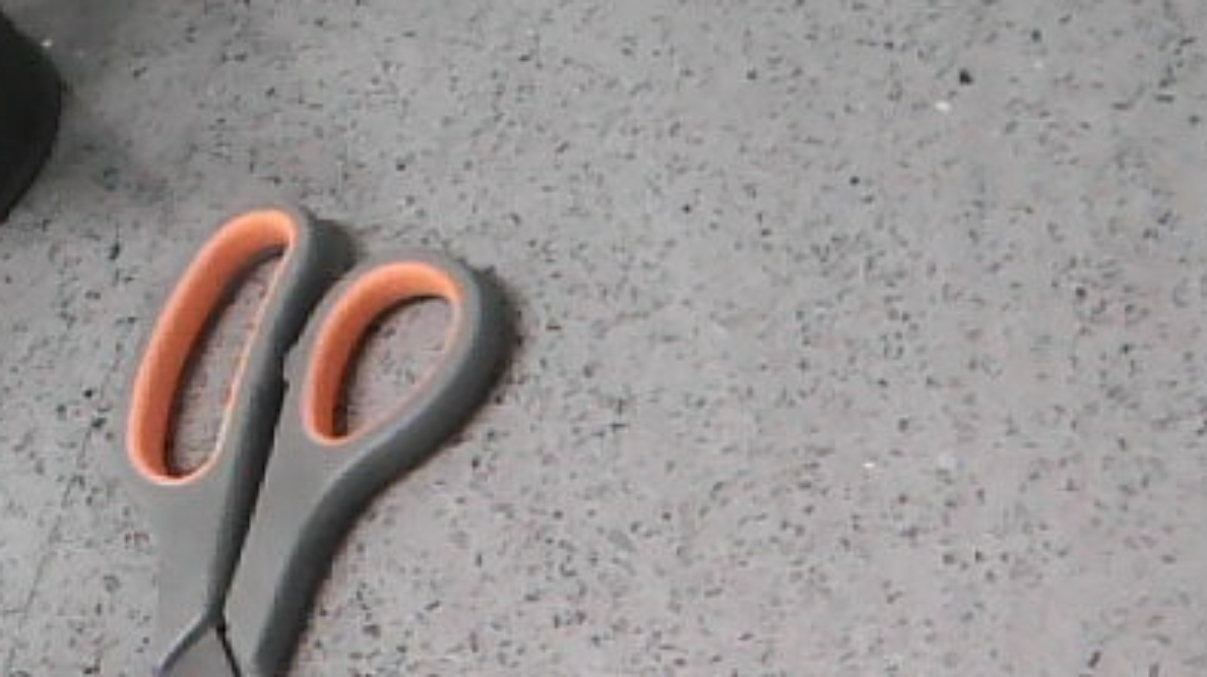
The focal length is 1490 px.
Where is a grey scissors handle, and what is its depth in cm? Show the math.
Pixel: (327, 471)
Edges: (229, 587), (463, 267)
Apparent span = sqrt((463 - 229)**2 + (587 - 267)**2) = 396 px
Real span ~ 7.9 cm
Depth = focal length * real span / apparent span = 1490 * 7.9 / 396 = 29.7 cm
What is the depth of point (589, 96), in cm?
33.6
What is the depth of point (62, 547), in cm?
31.0
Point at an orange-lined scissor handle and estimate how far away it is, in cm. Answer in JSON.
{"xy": [254, 236], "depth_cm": 32.3}
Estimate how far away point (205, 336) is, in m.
0.325
